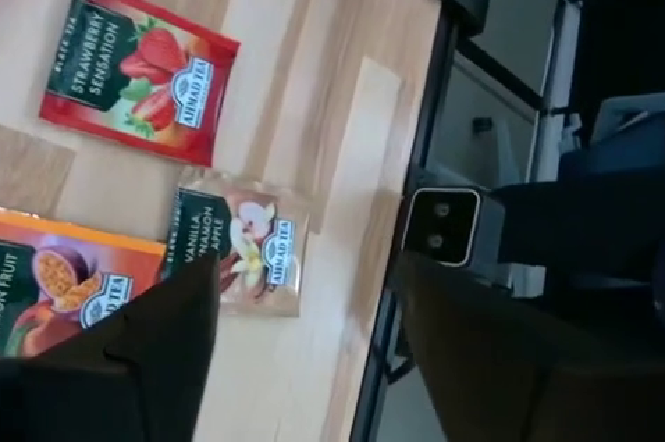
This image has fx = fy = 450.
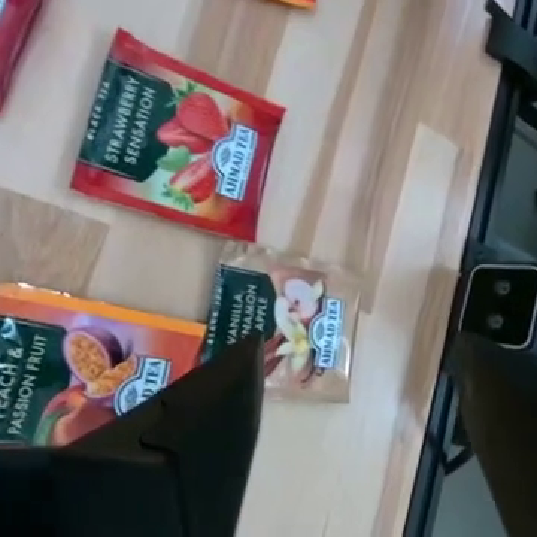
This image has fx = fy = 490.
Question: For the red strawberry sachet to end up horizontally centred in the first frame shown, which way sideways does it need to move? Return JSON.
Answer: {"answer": "right"}

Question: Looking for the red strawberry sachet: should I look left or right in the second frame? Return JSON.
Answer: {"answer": "left"}

